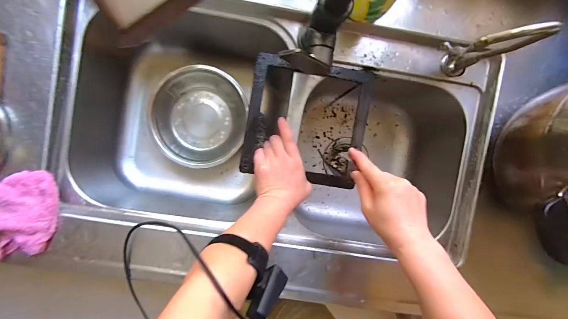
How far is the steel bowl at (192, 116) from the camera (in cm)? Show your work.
Edges: (198, 65), (198, 168)
Actual size ≈ 22.9 cm
Size in pixels = 168 - 65 = 103 px
Focal length ≈ 270 px
Depth = focal length × actual size / size in pixels = 270 × 22.9 / 103 = 60.0 cm
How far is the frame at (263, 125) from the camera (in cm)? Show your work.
Edges: (334, 65), (314, 184)
Actual size ≈ 20.8 cm
Size in pixels = √((334 - 314)² + (184 - 65)²) = 121 px
Depth = focal length × actual size / size in pixels = 270 × 20.8 / 121 = 46.4 cm
